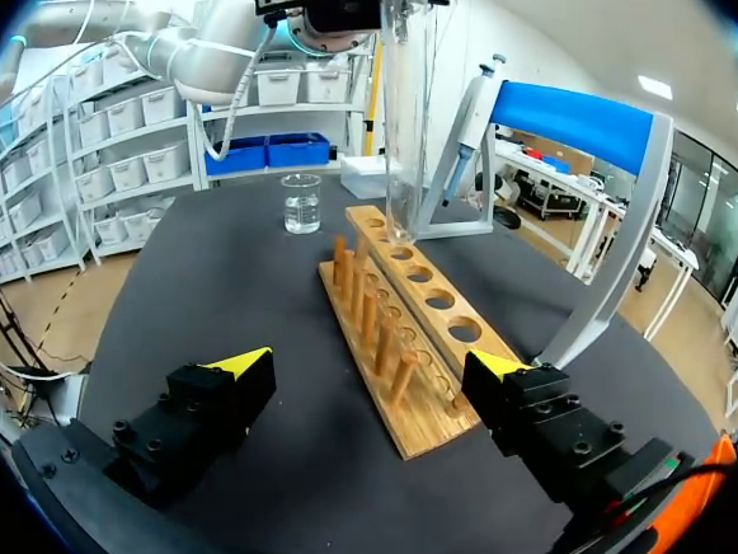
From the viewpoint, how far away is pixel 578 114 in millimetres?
168

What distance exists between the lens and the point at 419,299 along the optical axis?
17.7 centimetres

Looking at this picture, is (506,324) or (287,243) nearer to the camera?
(506,324)

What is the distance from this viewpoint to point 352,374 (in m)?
0.221

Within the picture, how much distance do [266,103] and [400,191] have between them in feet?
5.479

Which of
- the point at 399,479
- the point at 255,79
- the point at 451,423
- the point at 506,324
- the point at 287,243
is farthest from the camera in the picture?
the point at 255,79

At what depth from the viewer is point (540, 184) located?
99.40 inches

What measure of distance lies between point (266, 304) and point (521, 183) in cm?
338.4

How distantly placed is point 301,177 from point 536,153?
82.07 inches

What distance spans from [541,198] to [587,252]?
157.0cm

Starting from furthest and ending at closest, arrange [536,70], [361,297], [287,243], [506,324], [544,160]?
[536,70] > [544,160] > [287,243] > [506,324] > [361,297]

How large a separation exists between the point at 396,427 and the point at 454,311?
92 mm

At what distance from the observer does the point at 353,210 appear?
0.288 metres

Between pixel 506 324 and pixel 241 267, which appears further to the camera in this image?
pixel 241 267

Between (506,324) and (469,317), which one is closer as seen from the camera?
(469,317)

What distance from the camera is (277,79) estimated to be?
1207 mm

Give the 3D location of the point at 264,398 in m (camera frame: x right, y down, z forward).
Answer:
(-0.039, 0.046, 0.088)

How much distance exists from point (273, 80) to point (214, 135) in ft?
2.811

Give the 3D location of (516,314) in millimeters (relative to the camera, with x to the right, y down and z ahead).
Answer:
(179, 48, 290)

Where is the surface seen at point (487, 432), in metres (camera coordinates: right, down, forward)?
(0.094, 0.127, 0.174)

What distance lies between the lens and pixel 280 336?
24.8 centimetres

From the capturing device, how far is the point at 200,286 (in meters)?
0.292

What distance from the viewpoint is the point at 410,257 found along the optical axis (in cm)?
22.7
